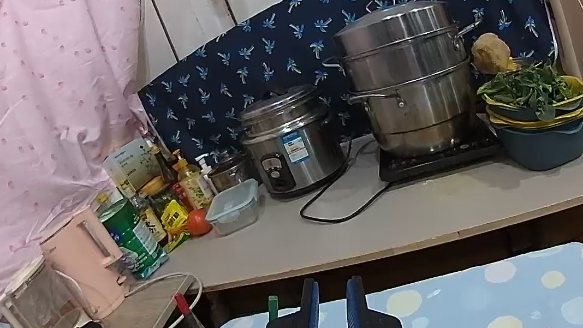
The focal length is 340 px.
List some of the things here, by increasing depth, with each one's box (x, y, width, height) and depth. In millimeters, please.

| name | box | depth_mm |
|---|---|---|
| green leafy vegetable | [477, 63, 97, 58] | 481 |
| stainless steel steamer pot | [335, 2, 138, 154] | 617 |
| pink electric kettle | [40, 207, 86, 112] | 631 |
| silver rice cooker | [240, 85, 104, 114] | 823 |
| clear plastic container | [206, 179, 54, 57] | 835 |
| red tomato | [186, 208, 26, 28] | 921 |

